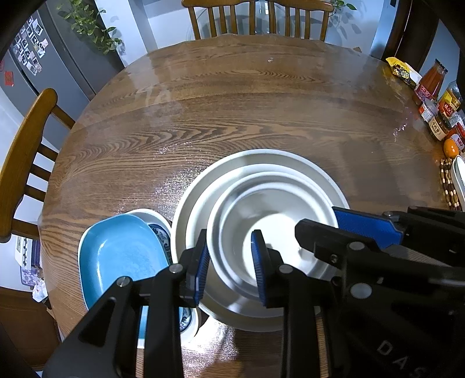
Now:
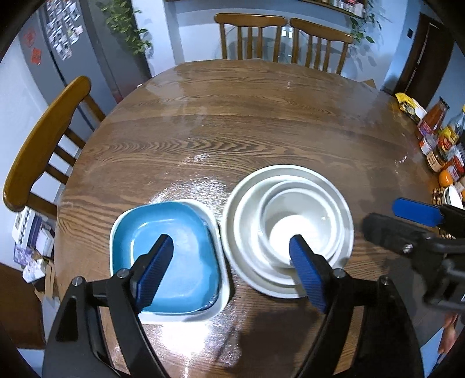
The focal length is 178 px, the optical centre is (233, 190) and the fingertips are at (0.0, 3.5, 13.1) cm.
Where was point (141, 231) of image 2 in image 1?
[103, 249]
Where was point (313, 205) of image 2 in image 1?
[293, 200]
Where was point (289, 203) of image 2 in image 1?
[266, 201]
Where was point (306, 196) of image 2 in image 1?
[280, 191]
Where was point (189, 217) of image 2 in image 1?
[143, 229]
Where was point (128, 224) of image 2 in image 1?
[90, 243]
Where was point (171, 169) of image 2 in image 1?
[130, 172]
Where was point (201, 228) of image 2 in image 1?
[157, 242]
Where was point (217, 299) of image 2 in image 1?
[191, 320]
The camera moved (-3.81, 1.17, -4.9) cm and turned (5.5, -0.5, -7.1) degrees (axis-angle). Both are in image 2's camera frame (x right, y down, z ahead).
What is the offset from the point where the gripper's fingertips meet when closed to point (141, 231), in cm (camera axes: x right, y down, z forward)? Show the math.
In image 1: (103, 249)
Lens distortion: too large to triangulate
Depth by eye ~ 20.5 cm
Right of the camera ~ -11.9 cm
Down from the camera ~ 5.3 cm
From the fingertips = (right, down, depth) - fingertips = (-11.9, 5.3, 20.5) - (0.0, 3.5, 13.1) = (-11.9, 1.8, 7.4) cm
Would closing now pinch that exact spot? no
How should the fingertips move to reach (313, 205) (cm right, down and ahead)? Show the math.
In image 1: (293, 200)
Lens distortion: small
With the camera's turn undone = (293, 200) rotated by (-5.5, 0.5, 7.1) degrees = (293, 225)
Shift in x = 293 - 313 = -20 px
Pixels from centre = 293 - 233 = 60 px
Depth = (focal length * move right - pixels from centre * move ahead) / shift = (178 * (-3.81) - 60 * (-4.9)) / (-20) = (-678.18 - (-294)) / (-20) = -384.18 / (-20) = 19.2 cm
Right of the camera ~ 9.3 cm
Down from the camera ~ 1.8 cm
From the fingertips = (right, down, depth) - fingertips = (9.3, 1.8, 19.2) - (0.0, 3.5, 13.1) = (9.3, -1.7, 6.1) cm
Would closing now pinch that exact spot? no
